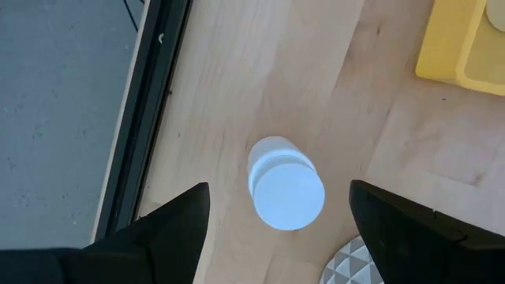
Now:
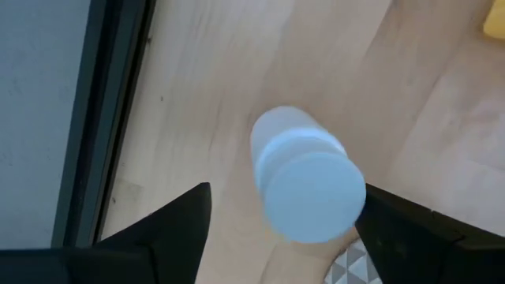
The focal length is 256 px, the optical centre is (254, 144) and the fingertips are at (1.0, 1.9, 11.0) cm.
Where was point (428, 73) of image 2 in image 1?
[381, 106]
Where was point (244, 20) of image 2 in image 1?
[240, 71]
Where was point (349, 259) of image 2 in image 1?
[336, 262]
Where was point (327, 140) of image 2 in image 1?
[303, 159]
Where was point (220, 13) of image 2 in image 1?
[222, 68]
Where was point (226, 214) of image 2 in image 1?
[230, 225]
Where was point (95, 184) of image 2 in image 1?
[128, 203]
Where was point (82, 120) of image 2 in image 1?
[122, 152]
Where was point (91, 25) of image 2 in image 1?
[132, 85]
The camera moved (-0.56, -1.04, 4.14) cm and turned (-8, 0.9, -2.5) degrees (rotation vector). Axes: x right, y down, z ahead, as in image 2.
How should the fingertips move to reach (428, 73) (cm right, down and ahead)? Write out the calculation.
In image 1: (381, 106)
Lens distortion: small
Corrected for the turn = (381, 106) rotated by (8, -0.9, 2.5) degrees = (382, 75)
Shift in x = 382 - 428 = -46 px
Pixels from centre = 382 - 254 = 128 px
Depth = (focal length * move right - pixels from centre * move ahead) / shift = (256 * (-0.56) - 128 * 4.14) / (-46) = (-143.36 - 529.92) / (-46) = -673.28 / (-46) = 14.6 cm
Right of the camera = (x - centre x) * depth / focal length = (428 - 254) * 14.6 / 256 = 9.9 cm
Down from the camera = (y - centre y) * depth / focal length = (73 - 144) * 14.6 / 256 = -4.0 cm
Offset = (right, down, depth) - fingertips = (9.9, -4.0, 14.6) - (1.0, 1.9, 11.0) = (8.9, -5.9, 3.6) cm
If I closed now, would that point be between the fingertips? no
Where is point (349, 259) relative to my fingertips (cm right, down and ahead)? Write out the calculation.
In image 1: (336, 262)
Lens distortion: small
Corrected for the turn = (336, 262) rotated by (8, -0.9, 2.5) degrees = (323, 224)
Shift in y = 224 - 259 = -35 px
Pixels from centre = 224 - 144 = 80 px
Depth = (focal length * move down - pixels from centre * move ahead) / shift = (256 * (-1.04) - 80 * 4.14) / (-35) = (-266.24 - 331.2) / (-35) = -597.44 / (-35) = 17.1 cm
Right of the camera = (x - centre x) * depth / focal length = (349 - 254) * 17.1 / 256 = 6.3 cm
Down from the camera = (y - centre y) * depth / focal length = (259 - 144) * 17.1 / 256 = 7.7 cm
Offset = (right, down, depth) - fingertips = (6.3, 7.7, 17.1) - (1.0, 1.9, 11.0) = (5.3, 5.8, 6.1) cm
If I closed now, would that point be between the fingertips? no
